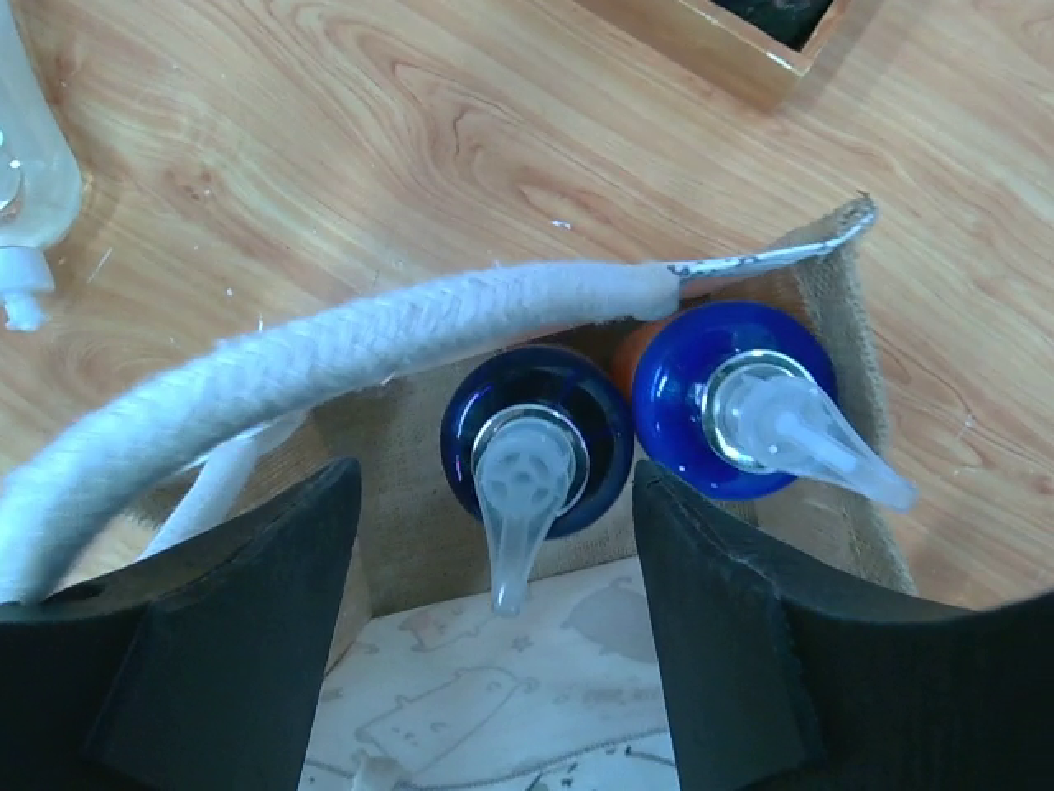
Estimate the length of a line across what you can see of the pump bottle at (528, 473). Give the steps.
Physical size ≈ 5.2 cm
Opposite edges: (449, 404), (588, 525)
Size in the image = √((588 - 449)² + (525 - 404)²) = 184 px
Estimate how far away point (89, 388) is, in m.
0.332
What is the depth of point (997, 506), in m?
0.302
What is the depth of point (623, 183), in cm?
30.4
